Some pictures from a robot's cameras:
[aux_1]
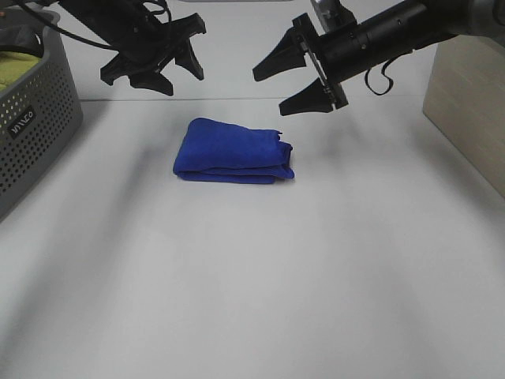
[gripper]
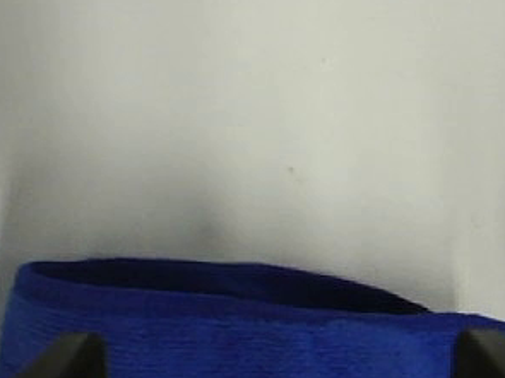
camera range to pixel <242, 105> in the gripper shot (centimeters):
27.3
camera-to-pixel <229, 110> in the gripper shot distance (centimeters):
27.1
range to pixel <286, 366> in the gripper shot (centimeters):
22.9
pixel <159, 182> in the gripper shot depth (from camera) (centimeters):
25.9
